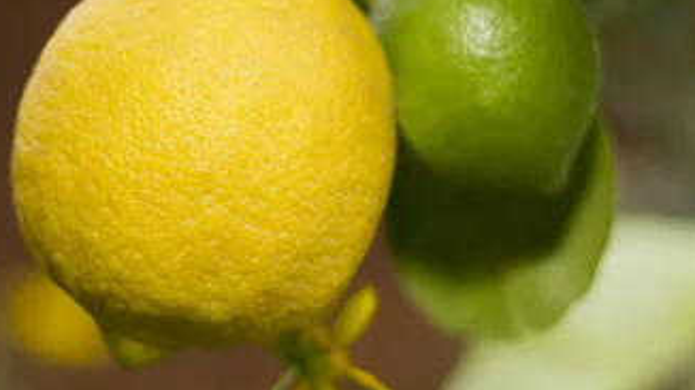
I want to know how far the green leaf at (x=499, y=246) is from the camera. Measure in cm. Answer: 45.6 cm
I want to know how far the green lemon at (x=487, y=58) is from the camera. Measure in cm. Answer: 41.3 cm
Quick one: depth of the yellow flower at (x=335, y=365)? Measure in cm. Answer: 44.1 cm
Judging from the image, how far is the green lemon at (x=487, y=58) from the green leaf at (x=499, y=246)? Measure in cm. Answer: 5.6 cm
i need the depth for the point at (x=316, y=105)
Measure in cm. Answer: 39.4 cm
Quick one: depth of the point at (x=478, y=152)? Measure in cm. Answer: 41.7 cm
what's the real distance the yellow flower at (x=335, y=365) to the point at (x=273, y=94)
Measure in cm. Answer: 7.1 cm
